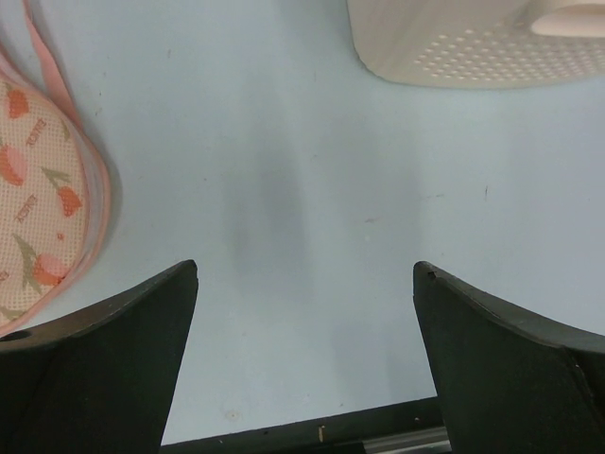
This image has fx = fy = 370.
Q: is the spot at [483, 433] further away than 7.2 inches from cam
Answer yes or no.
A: no
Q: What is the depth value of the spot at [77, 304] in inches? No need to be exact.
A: about 12 inches
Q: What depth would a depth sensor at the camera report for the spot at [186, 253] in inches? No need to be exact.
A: about 12 inches
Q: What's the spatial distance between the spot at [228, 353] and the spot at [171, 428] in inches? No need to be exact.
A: about 3 inches
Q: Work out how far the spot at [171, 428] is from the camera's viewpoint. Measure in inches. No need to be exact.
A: about 12 inches
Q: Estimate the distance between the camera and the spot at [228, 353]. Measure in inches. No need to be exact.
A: about 12 inches
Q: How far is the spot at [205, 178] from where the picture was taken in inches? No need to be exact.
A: about 12 inches
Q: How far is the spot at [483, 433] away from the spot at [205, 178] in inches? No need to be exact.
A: about 10 inches
